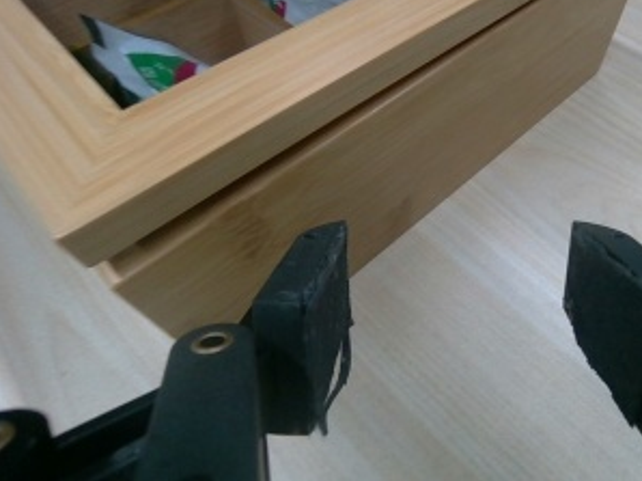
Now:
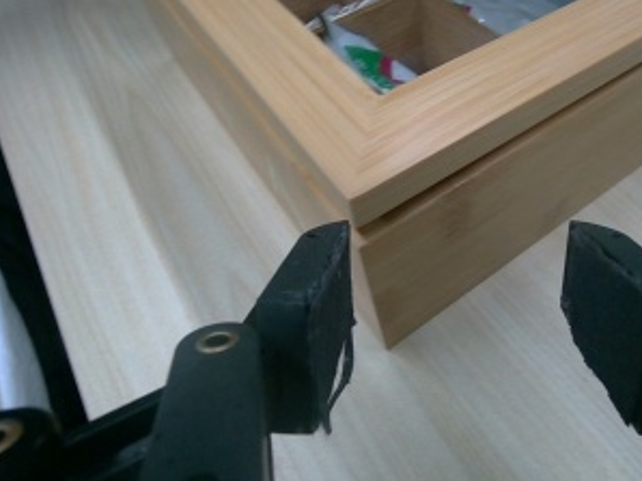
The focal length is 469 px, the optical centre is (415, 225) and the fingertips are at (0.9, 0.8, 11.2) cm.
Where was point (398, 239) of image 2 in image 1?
[171, 269]
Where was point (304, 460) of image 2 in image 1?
out of view
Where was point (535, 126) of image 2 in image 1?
[317, 132]
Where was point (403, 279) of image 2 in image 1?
[205, 308]
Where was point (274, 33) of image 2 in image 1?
[9, 43]
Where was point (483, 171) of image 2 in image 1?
[267, 184]
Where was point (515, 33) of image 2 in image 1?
[295, 29]
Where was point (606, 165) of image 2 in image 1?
[449, 158]
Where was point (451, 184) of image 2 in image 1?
[225, 203]
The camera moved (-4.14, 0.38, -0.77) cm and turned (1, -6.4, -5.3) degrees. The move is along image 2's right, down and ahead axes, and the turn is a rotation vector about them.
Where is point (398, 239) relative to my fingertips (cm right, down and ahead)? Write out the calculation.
In image 1: (171, 269)
Lens distortion: small
Corrected for the turn = (171, 269) rotated by (-1, 6.4, 5.3) degrees = (231, 256)
Parallax in x = 231 - 398 = -167 px
Pixels from centre = 231 - 415 = -184 px
Depth = (focal length * move right - pixels from centre * move ahead) / parallax = (469 * (-4.14) - (-184) * (-0.77)) / (-167) = (-1941.66 - 141.68) / (-167) = -2083.34 / (-167) = 12.5 cm
Right of the camera = (x - centre x) * depth / focal length = (398 - 415) * 12.5 / 469 = -0.5 cm
Down from the camera = (y - centre y) * depth / focal length = (239 - 225) * 12.5 / 469 = 0.4 cm
Offset = (right, down, depth) - fingertips = (-0.5, 0.4, 12.5) - (0.9, 0.8, 11.2) = (-1.4, -0.4, 1.3) cm
Between the fingers? maybe
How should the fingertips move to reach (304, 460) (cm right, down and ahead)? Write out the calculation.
In image 1: out of view, so can't triangulate
Estimated depth ≈ 15.6 cm
Right of the camera = (x - centre x) * depth / focal length = (304 - 415) * 15.6 / 469 = -3.7 cm
Down from the camera = (y - centre y) * depth / focal length = (460 - 225) * 15.6 / 469 = 7.8 cm
Offset = (right, down, depth) - fingertips = (-3.7, 7.8, 15.6) - (0.9, 0.8, 11.2) = (-4.6, 7.0, 4.4) cm
Between the fingers? no
